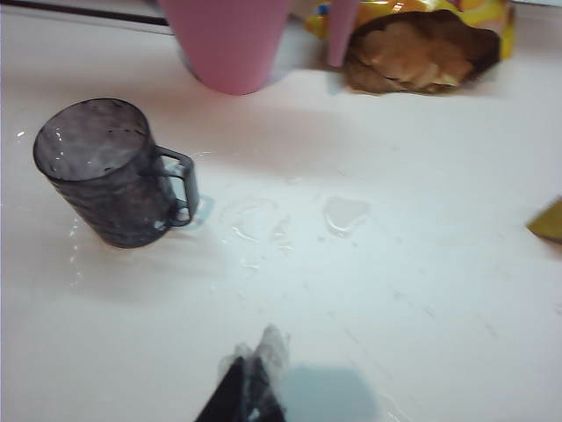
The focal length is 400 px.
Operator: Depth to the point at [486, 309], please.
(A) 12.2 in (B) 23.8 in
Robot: (A)
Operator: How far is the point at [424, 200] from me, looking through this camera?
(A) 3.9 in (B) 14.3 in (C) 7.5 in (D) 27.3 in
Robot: (B)
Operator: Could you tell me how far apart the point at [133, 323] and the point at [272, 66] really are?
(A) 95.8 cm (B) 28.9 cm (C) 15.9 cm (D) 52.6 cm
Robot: (B)
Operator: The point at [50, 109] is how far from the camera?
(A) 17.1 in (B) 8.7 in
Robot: (A)
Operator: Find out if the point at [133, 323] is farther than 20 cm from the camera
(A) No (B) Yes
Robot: (B)
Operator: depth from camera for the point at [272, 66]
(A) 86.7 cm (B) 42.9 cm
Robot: (B)
